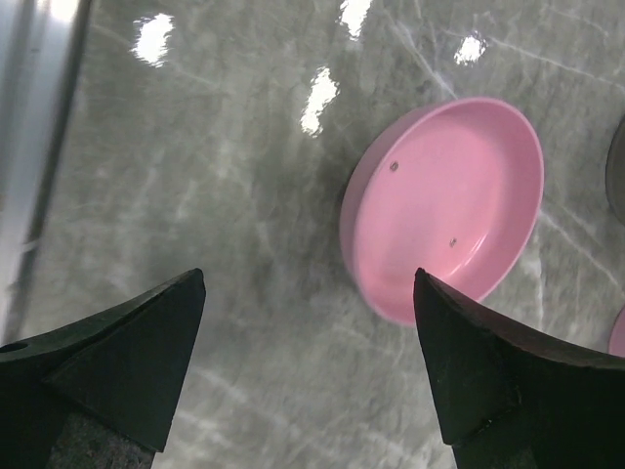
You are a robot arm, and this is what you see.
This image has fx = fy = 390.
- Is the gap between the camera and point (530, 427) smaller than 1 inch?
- No.
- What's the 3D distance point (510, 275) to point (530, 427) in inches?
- About 8 inches, straight-line.
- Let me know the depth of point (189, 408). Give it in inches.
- Depth: 9 inches.
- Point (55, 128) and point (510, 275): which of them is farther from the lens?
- Point (510, 275).
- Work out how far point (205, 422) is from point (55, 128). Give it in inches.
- 7 inches or so.
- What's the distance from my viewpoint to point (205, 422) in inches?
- It's 9 inches away.
